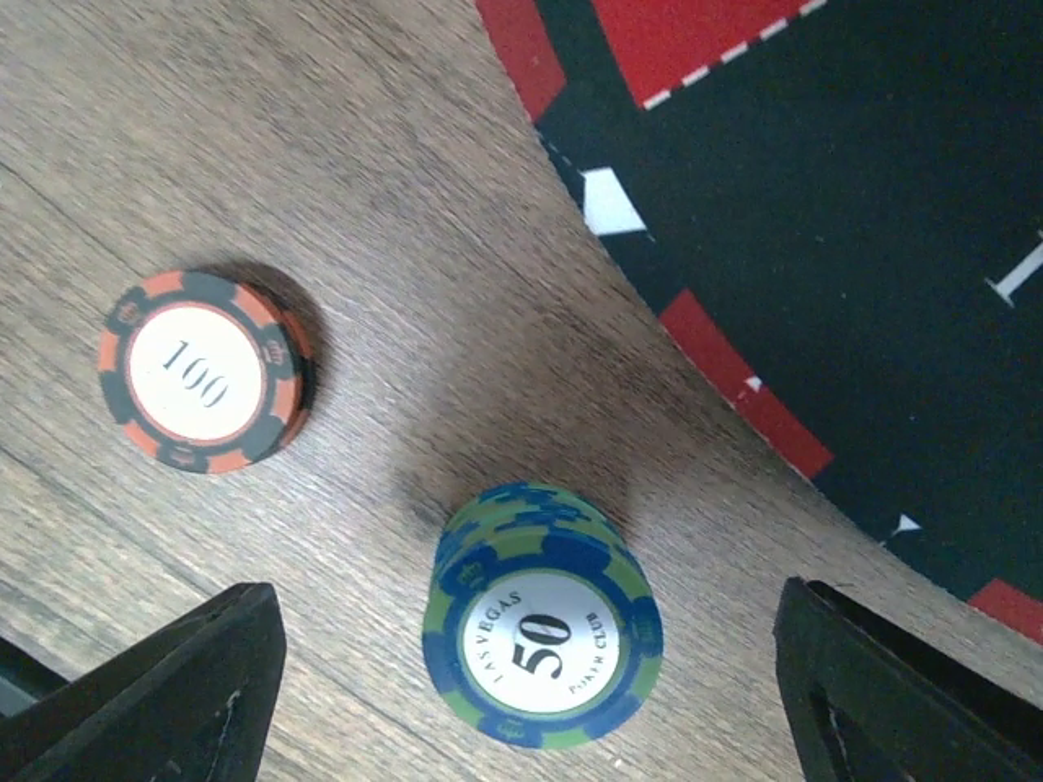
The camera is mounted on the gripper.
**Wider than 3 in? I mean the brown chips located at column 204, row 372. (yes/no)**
No.

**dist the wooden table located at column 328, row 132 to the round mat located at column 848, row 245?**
3.9 in.

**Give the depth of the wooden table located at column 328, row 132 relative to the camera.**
4.8 in.

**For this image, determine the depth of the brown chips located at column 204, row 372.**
4.8 in.

